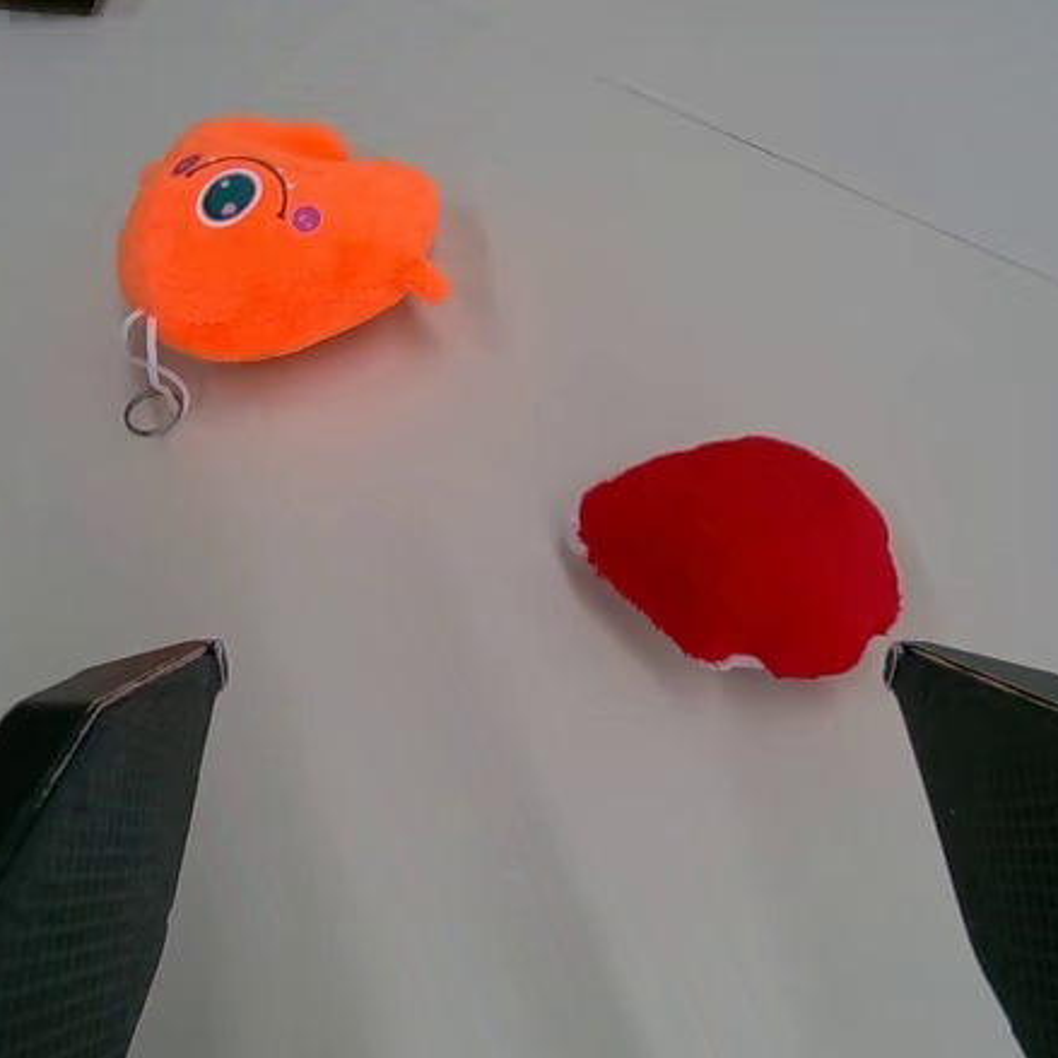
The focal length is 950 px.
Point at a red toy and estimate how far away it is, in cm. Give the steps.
Pixel: (745, 553)
Opposite edges: (648, 460), (867, 653)
Size in the image = √((867 − 648)² + (653 − 460)²) = 292 px
Actual size ≈ 6.9 cm
Distance from the camera = focal length × actual size / size in the image = 950 × 6.9 / 292 = 22.4 cm
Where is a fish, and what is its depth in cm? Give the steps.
Pixel: (266, 234)
Opposite edges: (121, 241), (435, 241)
Size in the image = 435 − 121 = 314 px
Actual size ≈ 8.8 cm
Distance from the camera = focal length × actual size / size in the image = 950 × 8.8 / 314 = 26.6 cm
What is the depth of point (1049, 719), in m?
0.074
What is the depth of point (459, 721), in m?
0.239
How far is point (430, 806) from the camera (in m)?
0.226
